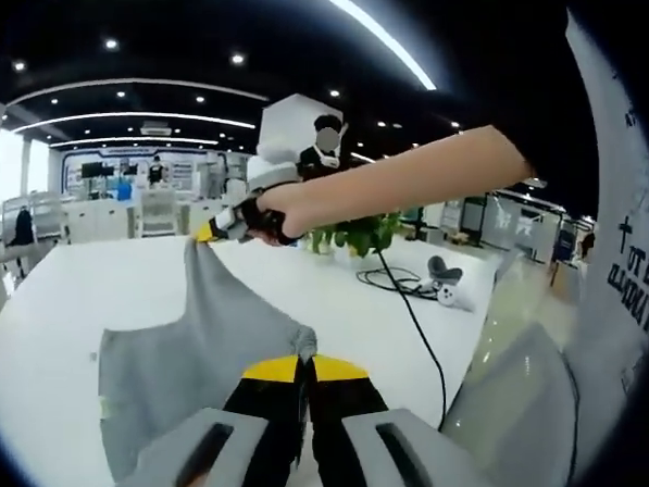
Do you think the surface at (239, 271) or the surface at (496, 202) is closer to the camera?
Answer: the surface at (239, 271)
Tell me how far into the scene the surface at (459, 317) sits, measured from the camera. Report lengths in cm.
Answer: 55.9 centimeters
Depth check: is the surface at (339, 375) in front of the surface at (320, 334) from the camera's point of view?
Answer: yes
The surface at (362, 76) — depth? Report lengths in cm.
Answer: 279.7 centimeters
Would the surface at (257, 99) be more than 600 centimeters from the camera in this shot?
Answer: no
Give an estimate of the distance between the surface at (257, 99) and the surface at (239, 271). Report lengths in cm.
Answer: 447.0 centimeters
